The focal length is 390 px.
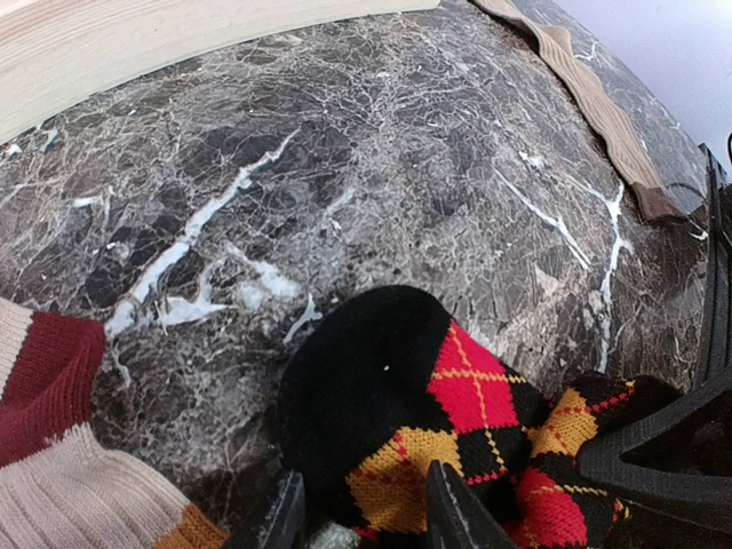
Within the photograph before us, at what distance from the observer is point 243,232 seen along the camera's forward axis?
0.13m

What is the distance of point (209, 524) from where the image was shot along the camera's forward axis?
3.08 inches

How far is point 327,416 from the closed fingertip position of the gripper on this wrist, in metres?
0.02

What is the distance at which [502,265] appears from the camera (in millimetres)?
156

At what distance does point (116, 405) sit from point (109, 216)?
0.06 meters

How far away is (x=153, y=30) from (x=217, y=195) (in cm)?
8.2

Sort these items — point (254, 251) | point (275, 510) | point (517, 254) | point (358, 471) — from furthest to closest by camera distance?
point (517, 254) > point (254, 251) > point (358, 471) > point (275, 510)

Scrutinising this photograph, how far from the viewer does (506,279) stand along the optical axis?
153mm

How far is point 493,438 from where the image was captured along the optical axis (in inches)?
4.26

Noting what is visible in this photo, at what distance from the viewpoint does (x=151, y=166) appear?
12.5cm

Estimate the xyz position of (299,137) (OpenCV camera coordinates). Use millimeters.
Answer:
(-23, -56, 151)

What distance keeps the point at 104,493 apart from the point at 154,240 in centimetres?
7.7

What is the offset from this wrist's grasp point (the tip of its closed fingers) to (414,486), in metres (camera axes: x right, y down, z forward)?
(0.013, 0.000, -0.001)

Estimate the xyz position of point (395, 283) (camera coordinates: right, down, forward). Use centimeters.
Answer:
(1.4, 0.2, 13.6)

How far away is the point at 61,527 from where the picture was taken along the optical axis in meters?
0.07

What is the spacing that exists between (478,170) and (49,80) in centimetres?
19.3

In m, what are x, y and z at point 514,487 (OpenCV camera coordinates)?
(0.050, 0.066, 0.104)

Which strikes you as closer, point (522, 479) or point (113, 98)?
point (522, 479)

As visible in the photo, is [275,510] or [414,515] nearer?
[275,510]

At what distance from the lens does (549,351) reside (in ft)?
0.47

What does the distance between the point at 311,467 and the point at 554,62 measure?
36.0cm

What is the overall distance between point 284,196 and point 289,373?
0.215ft

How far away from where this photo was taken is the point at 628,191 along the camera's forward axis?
9.09 inches

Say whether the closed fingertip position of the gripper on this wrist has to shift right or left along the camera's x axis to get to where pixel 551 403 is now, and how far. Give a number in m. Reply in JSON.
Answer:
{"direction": "right", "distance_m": 0.072}

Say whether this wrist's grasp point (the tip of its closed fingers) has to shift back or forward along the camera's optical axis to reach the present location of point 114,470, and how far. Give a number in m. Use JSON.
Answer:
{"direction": "back", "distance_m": 0.021}

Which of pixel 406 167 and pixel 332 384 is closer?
pixel 332 384

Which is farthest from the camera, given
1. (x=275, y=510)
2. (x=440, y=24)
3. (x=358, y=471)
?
(x=440, y=24)
